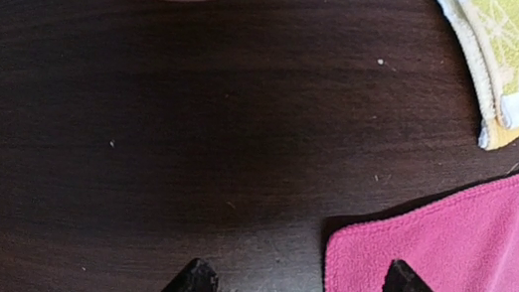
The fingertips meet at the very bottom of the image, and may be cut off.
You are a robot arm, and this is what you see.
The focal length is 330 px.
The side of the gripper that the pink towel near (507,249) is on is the right.
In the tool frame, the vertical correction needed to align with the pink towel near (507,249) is 6.0 cm down.
